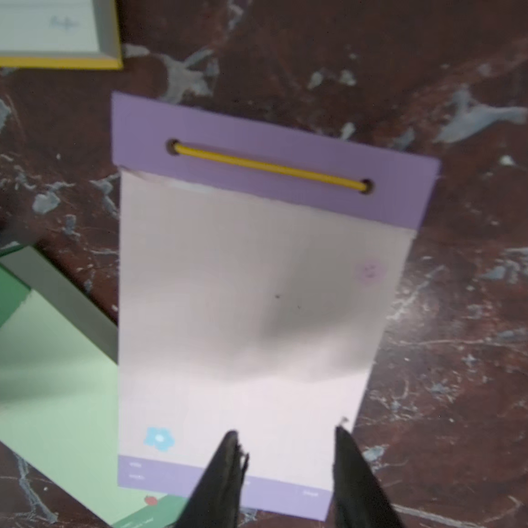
* **grip width for the white page @ <257, 290>:** 3.6 inches
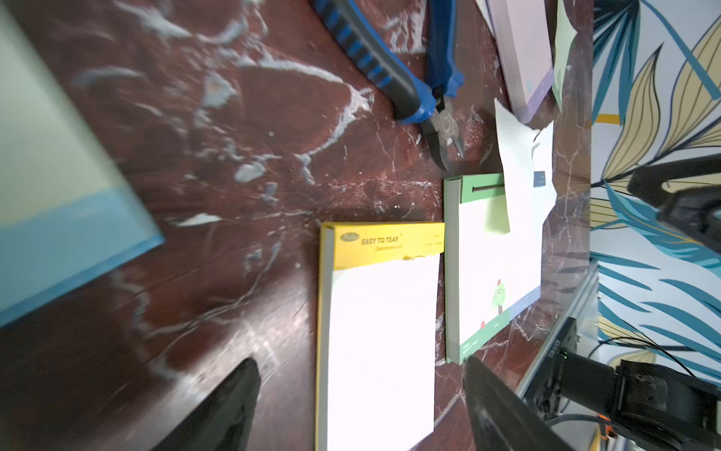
* **grip width for the yellow header @ <369, 243>:** 0.8 inches
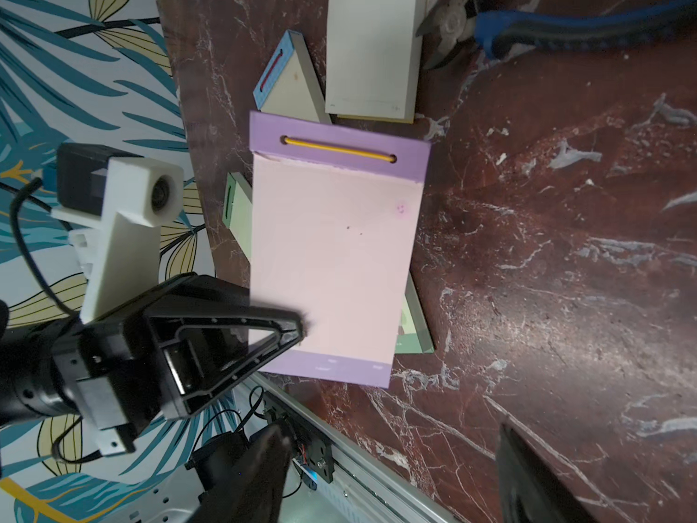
* **grip width for the pink page:** 3.5 inches
